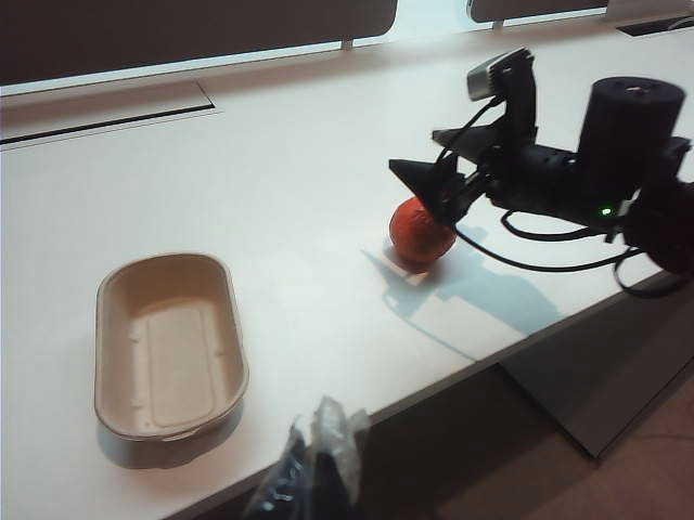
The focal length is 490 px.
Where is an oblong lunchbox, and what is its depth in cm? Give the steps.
Position in the image: (168, 352)
Edges: (170, 255), (170, 450)
Size in the image = 450 - 255 = 195 px
Actual size ≈ 18.1 cm
Depth = focal length · actual size / size in the image = 490 · 18.1 / 195 = 45.5 cm
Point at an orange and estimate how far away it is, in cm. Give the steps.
Position in the image: (421, 235)
Edges: (393, 214), (440, 256)
Size in the image = √((440 - 393)² + (256 - 214)²) = 63 px
Actual size ≈ 7.0 cm
Depth = focal length · actual size / size in the image = 490 · 7.0 / 63 = 54.4 cm
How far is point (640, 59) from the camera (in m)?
1.104
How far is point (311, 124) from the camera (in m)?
0.777
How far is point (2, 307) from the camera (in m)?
0.479
